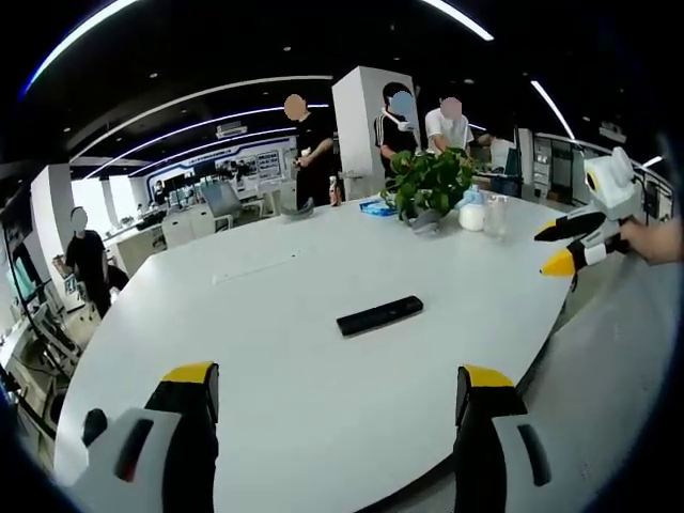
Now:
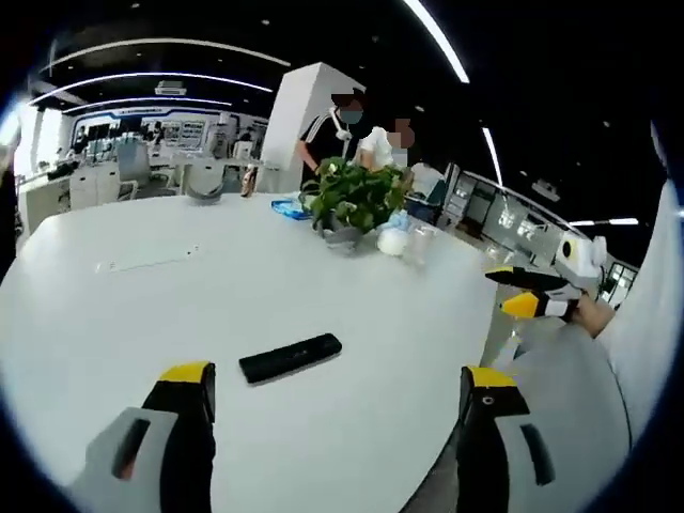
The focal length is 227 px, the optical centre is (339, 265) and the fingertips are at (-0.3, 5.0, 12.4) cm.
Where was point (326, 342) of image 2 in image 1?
[409, 303]
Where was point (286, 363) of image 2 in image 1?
[375, 320]
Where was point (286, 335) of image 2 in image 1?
[377, 301]
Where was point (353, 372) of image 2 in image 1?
[436, 325]
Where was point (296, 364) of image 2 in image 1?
[384, 321]
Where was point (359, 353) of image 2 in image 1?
[443, 309]
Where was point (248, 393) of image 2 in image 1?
[343, 344]
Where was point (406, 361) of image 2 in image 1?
[485, 314]
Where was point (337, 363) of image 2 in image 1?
[421, 318]
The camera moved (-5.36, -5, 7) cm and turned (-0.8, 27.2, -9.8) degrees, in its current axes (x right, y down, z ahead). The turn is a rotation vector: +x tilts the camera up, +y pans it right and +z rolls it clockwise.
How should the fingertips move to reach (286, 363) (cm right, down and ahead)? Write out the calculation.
Match in image 1: (375, 320)
Lens distortion: too large to triangulate
Depth by eye ≈ 26.8 cm
Right of the camera ≈ -6.8 cm
Down from the camera ≈ 12.6 cm
From the fingertips = (right, down, depth) - fingertips = (-6.8, 12.6, 26.8) - (-0.3, 5.0, 12.4) = (-6.5, 7.6, 14.4) cm
Between the fingers? no
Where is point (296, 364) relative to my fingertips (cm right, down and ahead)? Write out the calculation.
Match in image 1: (384, 321)
Lens distortion: too large to triangulate
Depth by eye ≈ 27.3 cm
Right of the camera ≈ -5.6 cm
Down from the camera ≈ 13.1 cm
From the fingertips = (right, down, depth) - fingertips = (-5.6, 13.1, 27.3) - (-0.3, 5.0, 12.4) = (-5.3, 8.1, 14.9) cm
Between the fingers? no
